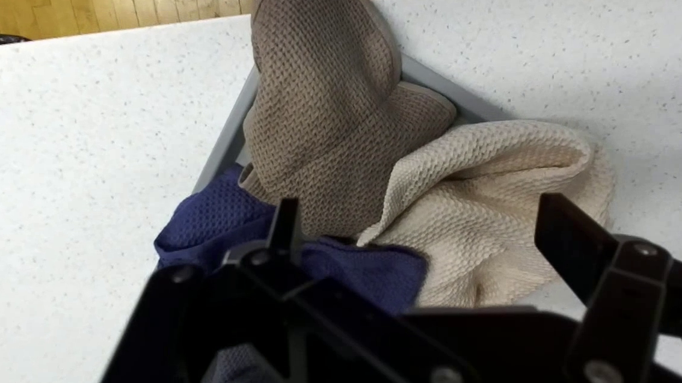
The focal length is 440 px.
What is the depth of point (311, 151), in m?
0.313
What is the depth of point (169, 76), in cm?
37.9
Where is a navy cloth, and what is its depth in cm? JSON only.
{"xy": [221, 218], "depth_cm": 36.5}
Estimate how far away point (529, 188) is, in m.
0.338
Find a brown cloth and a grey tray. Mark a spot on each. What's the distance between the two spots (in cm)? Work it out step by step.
Brown cloth: at (339, 119), depth ≈ 30.7 cm
Grey tray: at (478, 112), depth ≈ 35.7 cm
Offset across the image ≈ 11.4 cm
Depth offset = 35.7 - 30.7 = 5.0 cm
Total distance = √(offset across the image² + depth offset²) = √(11.4² + 5.0²) = 12.4 cm
